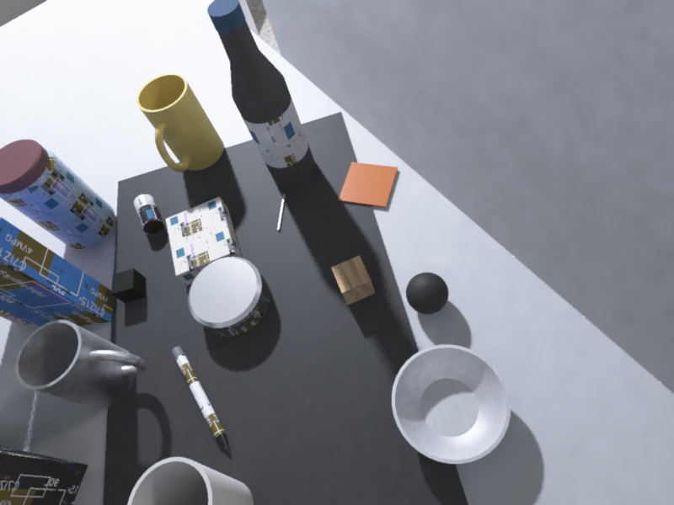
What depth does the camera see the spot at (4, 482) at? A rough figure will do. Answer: The distance between the lens and the spot at (4, 482) is 15 in.
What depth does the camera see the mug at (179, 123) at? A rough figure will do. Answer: The distance between the lens and the mug at (179, 123) is 23 in.
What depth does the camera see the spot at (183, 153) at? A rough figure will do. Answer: The distance between the lens and the spot at (183, 153) is 24 in.
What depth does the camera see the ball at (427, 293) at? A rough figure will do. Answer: The distance between the lens and the ball at (427, 293) is 18 in.
